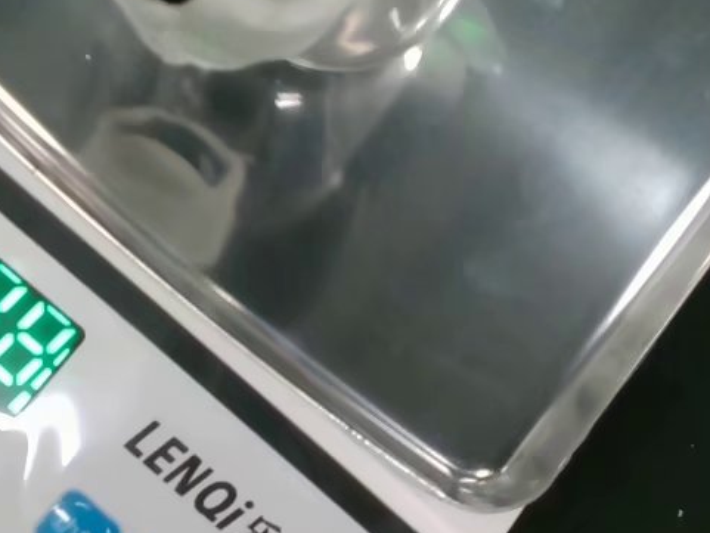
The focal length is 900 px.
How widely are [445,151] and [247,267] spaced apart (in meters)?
0.044

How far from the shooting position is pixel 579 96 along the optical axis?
176mm

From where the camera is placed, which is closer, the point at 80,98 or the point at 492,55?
the point at 80,98

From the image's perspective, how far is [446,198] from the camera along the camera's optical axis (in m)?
0.164

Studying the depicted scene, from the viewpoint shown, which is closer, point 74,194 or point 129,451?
point 74,194

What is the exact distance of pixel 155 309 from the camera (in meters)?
0.162

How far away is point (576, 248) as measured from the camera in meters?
0.166

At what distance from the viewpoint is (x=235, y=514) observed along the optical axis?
164 mm

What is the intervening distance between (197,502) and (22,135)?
72mm

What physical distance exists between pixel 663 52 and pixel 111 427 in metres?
0.129

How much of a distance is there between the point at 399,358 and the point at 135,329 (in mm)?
49

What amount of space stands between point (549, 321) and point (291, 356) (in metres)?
0.048

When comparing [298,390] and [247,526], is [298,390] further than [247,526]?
No

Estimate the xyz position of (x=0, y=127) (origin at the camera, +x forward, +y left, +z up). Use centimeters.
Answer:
(14.0, 5.5, 2.1)

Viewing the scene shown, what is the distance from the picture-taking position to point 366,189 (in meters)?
0.161

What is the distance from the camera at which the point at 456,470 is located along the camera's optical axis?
0.475 feet

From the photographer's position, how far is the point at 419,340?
0.504 feet

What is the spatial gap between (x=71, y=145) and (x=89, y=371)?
43 mm

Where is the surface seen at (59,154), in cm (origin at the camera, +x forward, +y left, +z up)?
(14.4, 4.7, 1.8)

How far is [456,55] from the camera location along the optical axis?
6.81 inches

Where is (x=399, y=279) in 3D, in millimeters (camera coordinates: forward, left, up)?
(157, -8, -2)
